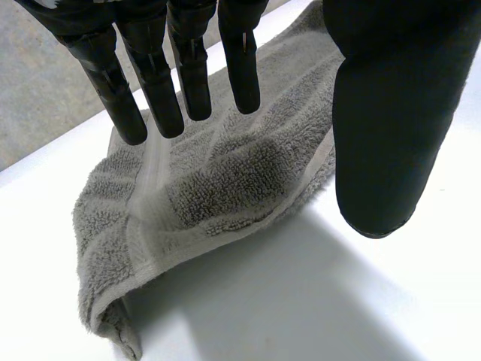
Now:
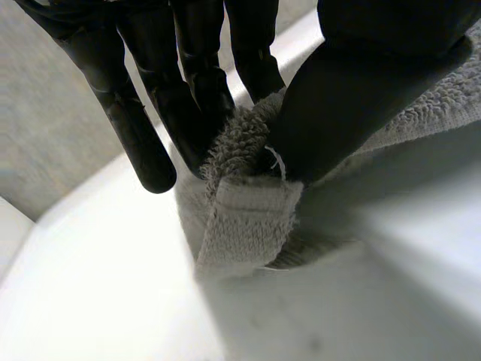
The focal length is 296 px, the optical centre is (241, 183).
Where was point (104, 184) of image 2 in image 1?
[50, 158]
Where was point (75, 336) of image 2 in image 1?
[8, 281]
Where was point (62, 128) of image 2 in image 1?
[9, 99]
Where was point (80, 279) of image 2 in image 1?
[17, 239]
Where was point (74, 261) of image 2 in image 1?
[13, 225]
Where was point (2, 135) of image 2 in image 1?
out of view
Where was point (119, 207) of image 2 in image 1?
[59, 181]
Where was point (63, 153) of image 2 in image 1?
[9, 124]
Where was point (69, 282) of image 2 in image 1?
[6, 242]
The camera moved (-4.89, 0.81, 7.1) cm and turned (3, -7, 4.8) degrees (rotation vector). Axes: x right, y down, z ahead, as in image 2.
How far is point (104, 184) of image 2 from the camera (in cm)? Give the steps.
In image 1: (50, 158)
Lens distortion: small
With the camera's turn undone = (50, 158) rotated by (-3, 7, -4.8) degrees = (97, 188)
Disparity in x = 97 - 104 = -7 px, too small to triangulate
Depth ≈ 50.8 cm
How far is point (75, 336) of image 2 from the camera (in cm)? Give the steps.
In image 1: (8, 281)
Lens distortion: small
With the camera's turn undone = (8, 281) rotated by (-3, 7, -4.8) degrees = (67, 306)
Disparity in y = 306 - 336 = -30 px
Pixels from centre = 306 - 183 = 123 px
Depth = (focal length × move down - pixels from centre × move ahead) / disparity = (296 × 0.81 - 123 × 7.1) / (-30) = (239.76 - 873.3) / (-30) = -633.54 / (-30) = 21.1 cm
